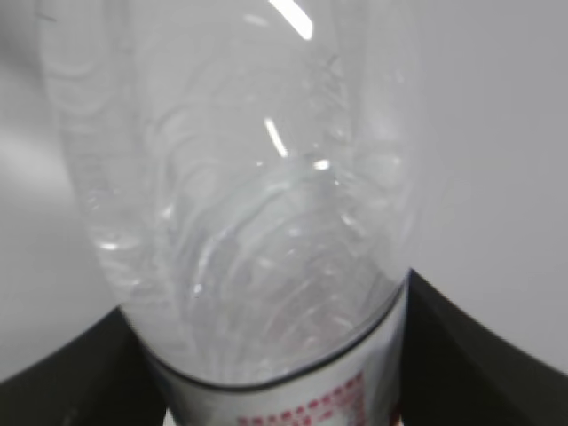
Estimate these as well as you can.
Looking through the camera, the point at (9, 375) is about 209 mm away.
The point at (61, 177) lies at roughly 226 mm from the camera.
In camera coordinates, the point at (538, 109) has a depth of 302 mm.
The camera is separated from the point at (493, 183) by 307 mm.
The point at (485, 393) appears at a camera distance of 64 mm.
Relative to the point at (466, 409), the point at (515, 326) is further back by 219 mm.
